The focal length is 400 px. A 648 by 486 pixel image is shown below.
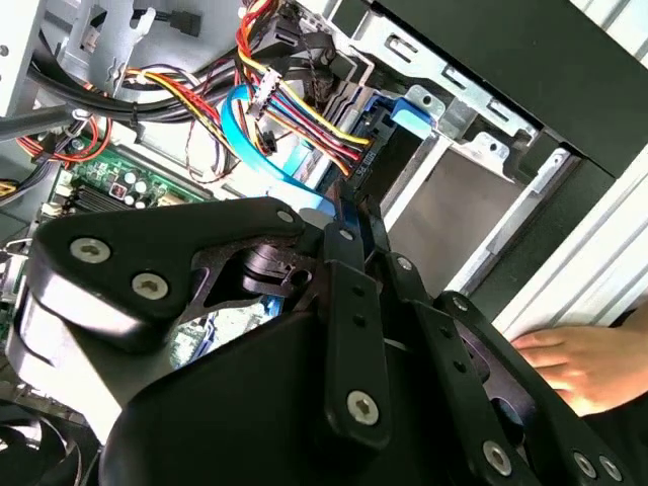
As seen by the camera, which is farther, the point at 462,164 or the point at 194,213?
the point at 462,164

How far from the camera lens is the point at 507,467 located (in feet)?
0.22

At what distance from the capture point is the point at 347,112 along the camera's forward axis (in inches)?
6.89

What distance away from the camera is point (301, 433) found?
2.54 inches

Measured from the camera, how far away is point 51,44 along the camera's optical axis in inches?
10.66

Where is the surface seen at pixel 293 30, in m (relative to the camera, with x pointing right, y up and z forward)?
(-0.017, 0.120, 0.227)

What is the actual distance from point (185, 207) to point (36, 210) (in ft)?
0.99

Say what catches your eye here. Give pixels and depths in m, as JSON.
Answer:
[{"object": "disk", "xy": [404, 113], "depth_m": 0.158}]

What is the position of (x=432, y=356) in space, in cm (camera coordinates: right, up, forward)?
(2.4, -2.5, 8.6)

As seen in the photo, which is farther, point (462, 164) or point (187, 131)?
point (187, 131)

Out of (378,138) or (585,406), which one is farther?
(585,406)

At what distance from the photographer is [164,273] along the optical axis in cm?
7.4

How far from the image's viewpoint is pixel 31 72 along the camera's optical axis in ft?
0.62

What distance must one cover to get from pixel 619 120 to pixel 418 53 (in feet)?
0.28

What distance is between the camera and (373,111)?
0.17m

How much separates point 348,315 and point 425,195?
242 mm

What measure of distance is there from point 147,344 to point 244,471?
2.7 cm

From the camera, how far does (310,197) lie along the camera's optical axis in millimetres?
156
